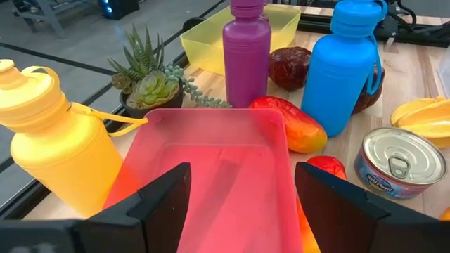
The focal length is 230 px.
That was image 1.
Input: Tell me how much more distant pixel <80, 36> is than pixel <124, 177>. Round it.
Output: 2.61 meters
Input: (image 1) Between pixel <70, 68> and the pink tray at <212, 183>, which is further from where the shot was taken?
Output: pixel <70, 68>
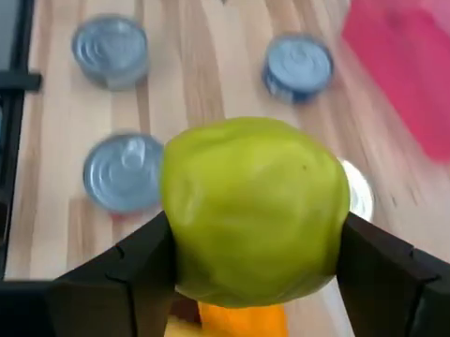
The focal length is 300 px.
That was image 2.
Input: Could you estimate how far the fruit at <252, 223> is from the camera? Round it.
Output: 0.08 meters
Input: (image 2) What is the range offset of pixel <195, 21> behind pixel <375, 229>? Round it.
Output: 0.34 meters
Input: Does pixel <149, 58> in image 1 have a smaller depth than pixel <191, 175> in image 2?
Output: nope
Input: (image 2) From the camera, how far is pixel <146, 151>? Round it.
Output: 0.31 meters
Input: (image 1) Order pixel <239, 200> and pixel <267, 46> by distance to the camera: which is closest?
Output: pixel <239, 200>
